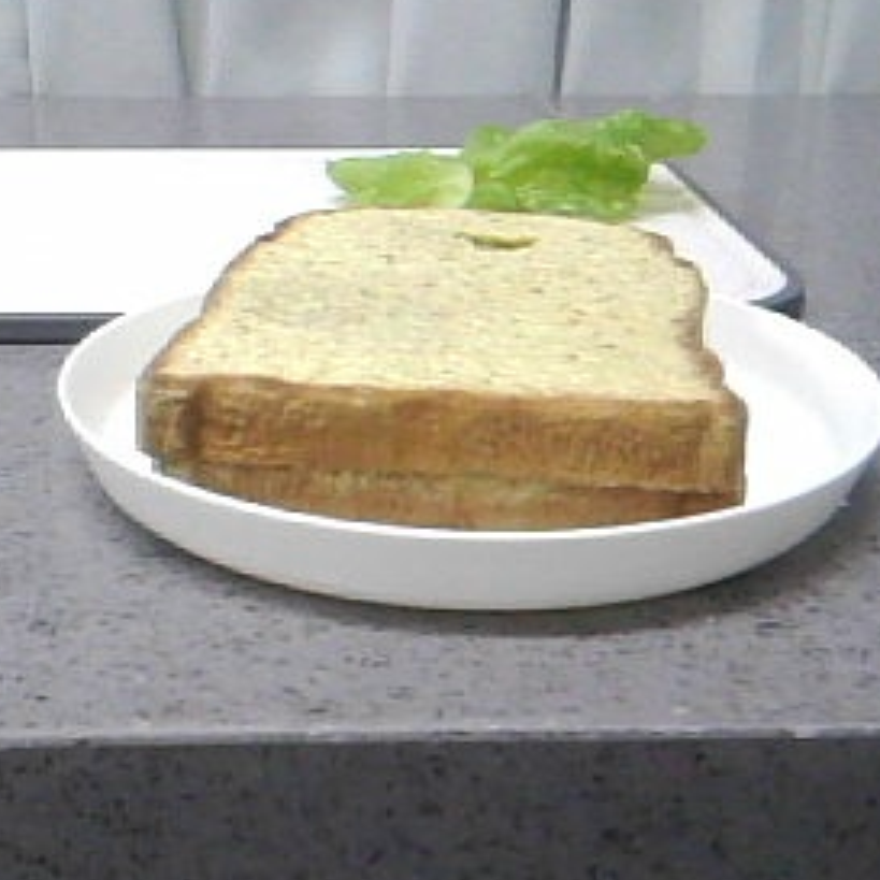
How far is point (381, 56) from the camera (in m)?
0.852
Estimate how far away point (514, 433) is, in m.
0.295
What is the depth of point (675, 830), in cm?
27.0
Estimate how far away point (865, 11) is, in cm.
83.3
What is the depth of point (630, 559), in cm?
28.3
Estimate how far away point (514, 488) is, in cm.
30.7
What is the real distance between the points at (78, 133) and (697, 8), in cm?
33.8
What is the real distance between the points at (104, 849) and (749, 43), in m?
0.719
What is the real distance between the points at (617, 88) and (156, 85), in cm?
24.6
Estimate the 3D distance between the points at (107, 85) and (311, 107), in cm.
10.9
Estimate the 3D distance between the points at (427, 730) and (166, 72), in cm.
65.3
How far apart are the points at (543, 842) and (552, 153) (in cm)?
34.3
